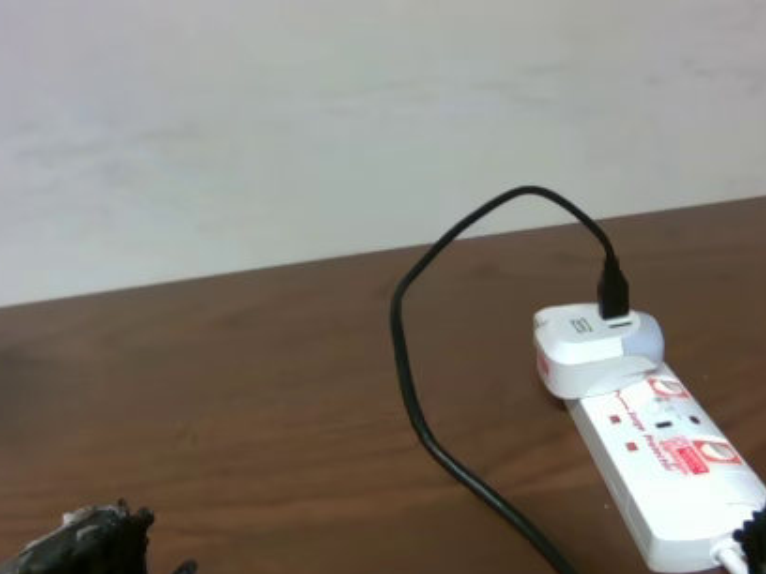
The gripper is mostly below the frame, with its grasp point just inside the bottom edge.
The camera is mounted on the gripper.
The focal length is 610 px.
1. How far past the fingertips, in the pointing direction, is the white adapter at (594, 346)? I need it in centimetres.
23.3 centimetres
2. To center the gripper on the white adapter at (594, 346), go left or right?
Right
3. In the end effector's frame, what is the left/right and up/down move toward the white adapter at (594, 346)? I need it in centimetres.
8.7 centimetres to the right and 7.4 centimetres down
